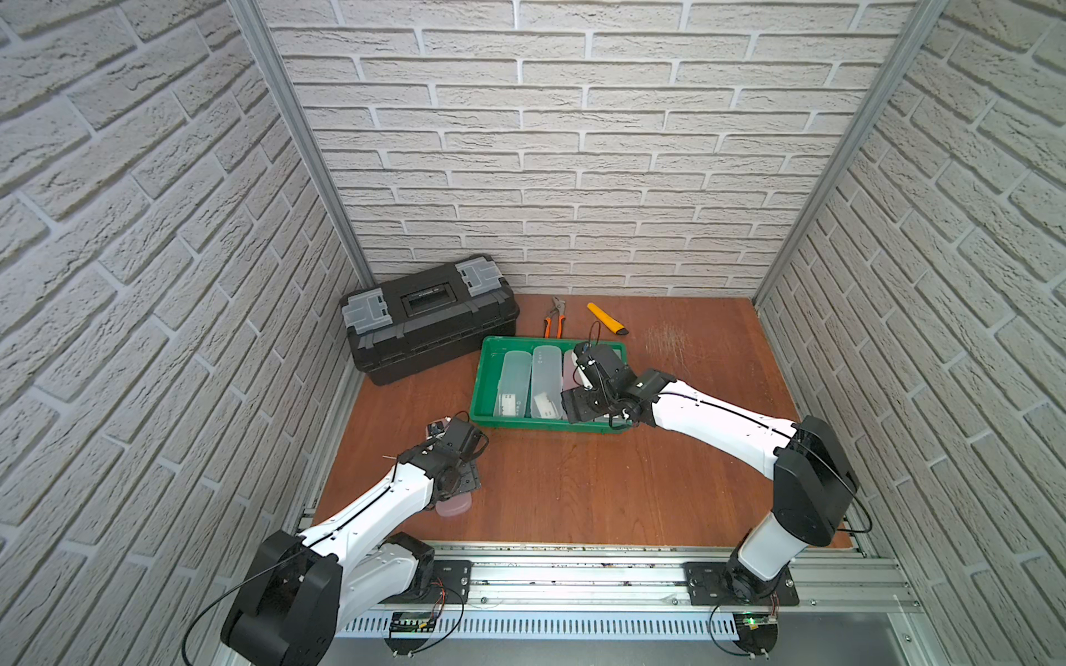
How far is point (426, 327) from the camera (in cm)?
94.9
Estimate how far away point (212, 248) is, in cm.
64.9
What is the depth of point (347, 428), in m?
0.961
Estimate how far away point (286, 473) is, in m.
0.861
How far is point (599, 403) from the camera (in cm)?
72.8
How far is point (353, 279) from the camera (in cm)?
114.5
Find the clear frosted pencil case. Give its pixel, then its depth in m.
(511, 400), 0.980 m
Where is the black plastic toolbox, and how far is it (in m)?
(392, 327), 0.928 m
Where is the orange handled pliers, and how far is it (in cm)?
(560, 304), 120.5 cm
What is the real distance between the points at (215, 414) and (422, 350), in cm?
40.9
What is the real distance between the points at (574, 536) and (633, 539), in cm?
11.9
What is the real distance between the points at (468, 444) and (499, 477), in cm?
22.1
